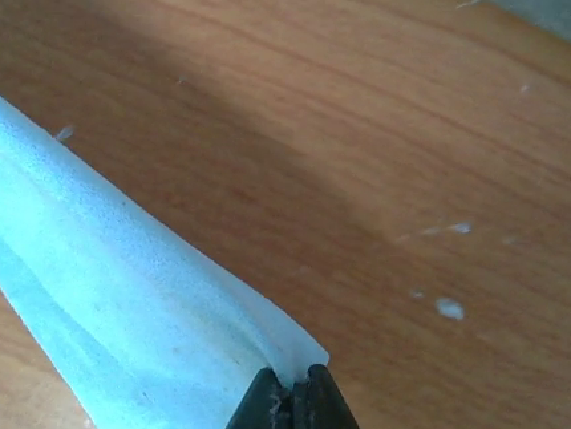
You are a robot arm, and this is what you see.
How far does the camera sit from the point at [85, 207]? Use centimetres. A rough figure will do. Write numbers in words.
eleven centimetres
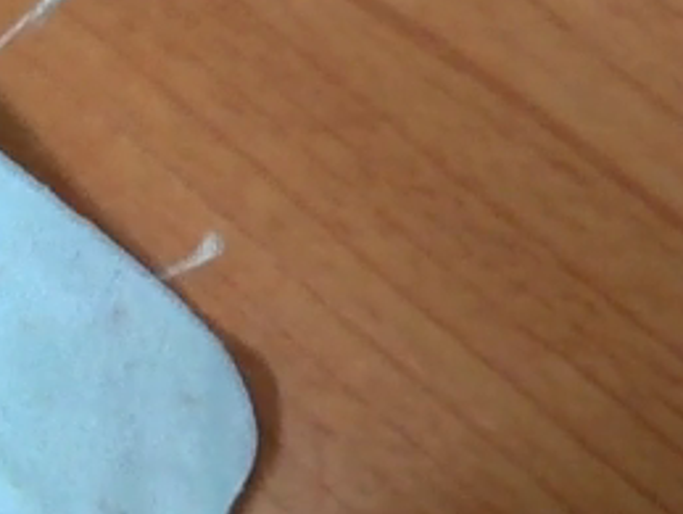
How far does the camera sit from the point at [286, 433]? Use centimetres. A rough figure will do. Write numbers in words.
ten centimetres
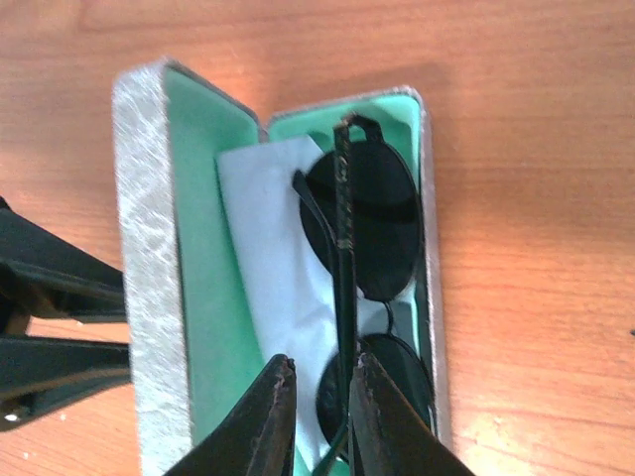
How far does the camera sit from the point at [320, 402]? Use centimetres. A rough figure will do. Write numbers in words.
fifteen centimetres
